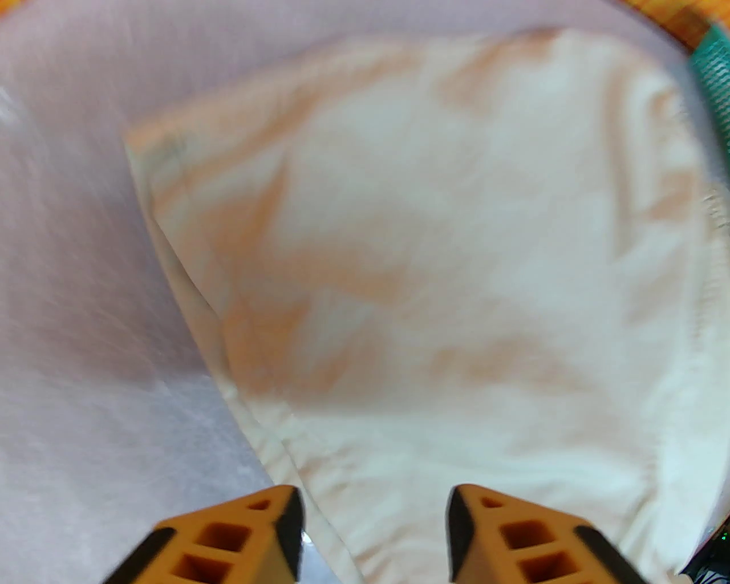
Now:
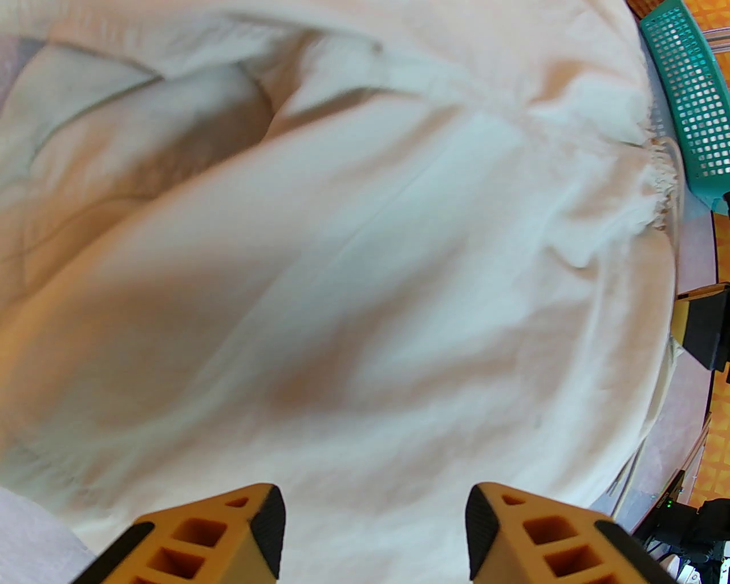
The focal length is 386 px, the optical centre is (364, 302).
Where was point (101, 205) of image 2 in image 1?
[274, 330]
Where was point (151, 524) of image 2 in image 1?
on the gripper
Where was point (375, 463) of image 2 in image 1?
hidden
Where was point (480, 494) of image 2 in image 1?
on the gripper
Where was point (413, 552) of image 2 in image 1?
hidden
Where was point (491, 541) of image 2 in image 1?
on the gripper
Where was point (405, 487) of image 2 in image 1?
hidden
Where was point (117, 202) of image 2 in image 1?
[286, 329]
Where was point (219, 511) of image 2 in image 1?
on the gripper
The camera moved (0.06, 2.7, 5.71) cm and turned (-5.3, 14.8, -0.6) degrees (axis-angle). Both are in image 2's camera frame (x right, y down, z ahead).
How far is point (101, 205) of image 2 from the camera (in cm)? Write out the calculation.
Same point in image 1: (274, 330)
Lens distortion: too large to triangulate
Estimated depth ≈ 9.3 cm
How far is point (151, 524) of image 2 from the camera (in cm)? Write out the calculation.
Same point in image 1: it moves with the camera, so can't triangulate
Estimated depth ≈ 5.9 cm
